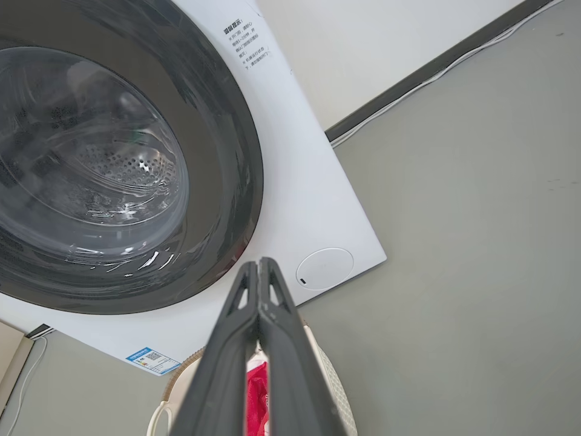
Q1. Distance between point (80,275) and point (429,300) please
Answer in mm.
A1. 600 mm

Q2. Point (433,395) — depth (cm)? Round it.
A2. 43 cm

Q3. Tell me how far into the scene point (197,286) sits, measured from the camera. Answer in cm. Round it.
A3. 49 cm

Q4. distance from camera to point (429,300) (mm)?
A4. 544 mm

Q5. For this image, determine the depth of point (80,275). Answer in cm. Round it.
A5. 46 cm

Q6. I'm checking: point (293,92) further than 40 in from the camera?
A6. nope

